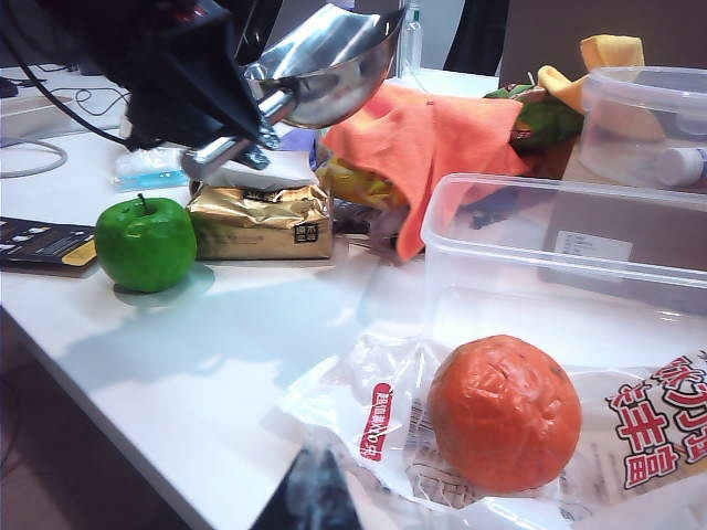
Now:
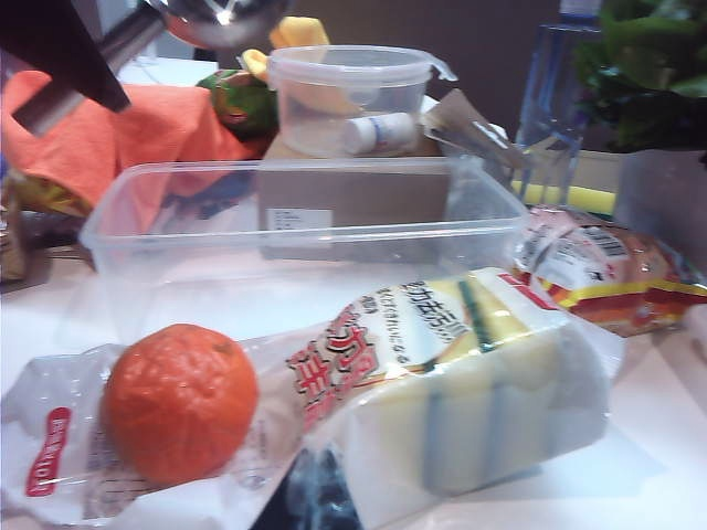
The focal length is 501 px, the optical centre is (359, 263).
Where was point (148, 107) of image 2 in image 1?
[470, 117]
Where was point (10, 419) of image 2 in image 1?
[345, 381]
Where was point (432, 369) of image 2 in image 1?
out of view
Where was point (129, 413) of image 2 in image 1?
[471, 412]
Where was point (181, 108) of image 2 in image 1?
[498, 120]
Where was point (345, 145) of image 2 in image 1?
[659, 175]
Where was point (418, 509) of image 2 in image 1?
out of view
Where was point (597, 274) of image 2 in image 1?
out of view
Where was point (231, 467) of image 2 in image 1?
[544, 492]
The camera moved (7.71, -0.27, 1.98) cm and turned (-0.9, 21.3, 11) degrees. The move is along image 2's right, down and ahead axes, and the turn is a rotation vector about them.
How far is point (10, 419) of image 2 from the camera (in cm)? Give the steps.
Same point in image 1: (345, 381)
Lens distortion: small
With the camera's turn undone = (345, 381) rotated by (0.9, -21.3, -11) degrees = (174, 401)
Disparity in x = 174 - 10 = 164 px
Pixels from centre = 174 - 359 = -185 px
Depth = (focal length · move right - pixels from centre · move ahead) / disparity = (501 · 7.71 - (-185) · 1.98) / 164 = (3862.71 - (-366.3)) / 164 = 4229.01 / 164 = 25.8 cm
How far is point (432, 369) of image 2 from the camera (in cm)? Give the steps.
Same point in image 1: out of view, so can't triangulate
Depth ≈ 22.5 cm
